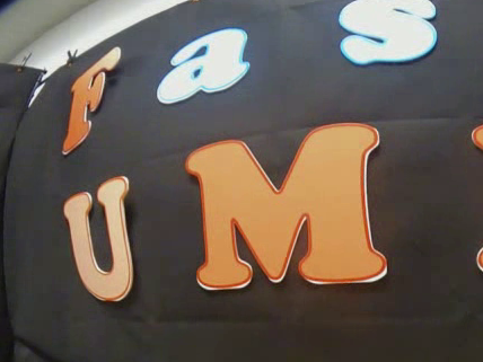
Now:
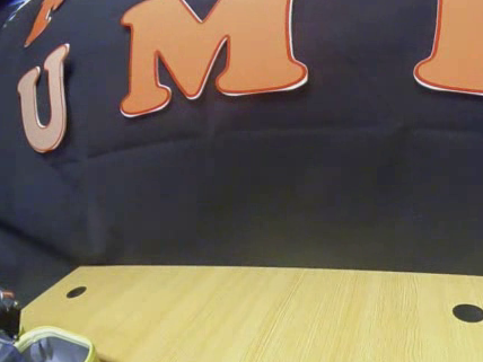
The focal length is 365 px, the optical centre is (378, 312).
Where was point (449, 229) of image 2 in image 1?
out of view
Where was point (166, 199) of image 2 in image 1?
out of view
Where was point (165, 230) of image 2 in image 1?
out of view
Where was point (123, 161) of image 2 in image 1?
[197, 330]
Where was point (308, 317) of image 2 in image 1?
out of view
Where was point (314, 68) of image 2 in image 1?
[391, 258]
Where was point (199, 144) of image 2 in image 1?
[280, 325]
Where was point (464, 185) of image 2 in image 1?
out of view
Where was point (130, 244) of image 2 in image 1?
out of view
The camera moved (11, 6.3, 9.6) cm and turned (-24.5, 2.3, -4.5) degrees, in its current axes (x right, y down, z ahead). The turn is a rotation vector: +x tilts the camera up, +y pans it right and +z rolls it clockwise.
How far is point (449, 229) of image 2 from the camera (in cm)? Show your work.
Same point in image 1: out of view, so can't triangulate
Depth by eye: about 62.5 cm
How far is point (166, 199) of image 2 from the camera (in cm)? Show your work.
Same point in image 1: out of view, so can't triangulate
Depth by eye: about 59.8 cm
